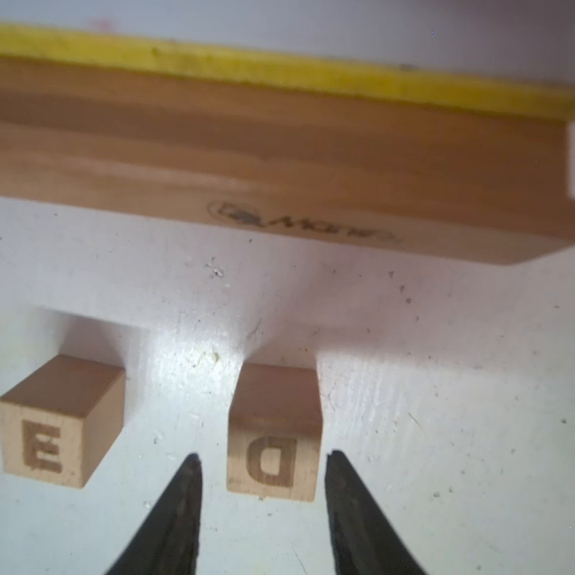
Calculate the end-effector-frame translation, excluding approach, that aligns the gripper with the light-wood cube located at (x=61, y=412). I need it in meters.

left 0.070 m, up 0.005 m

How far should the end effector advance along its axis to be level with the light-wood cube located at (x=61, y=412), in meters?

0.015 m

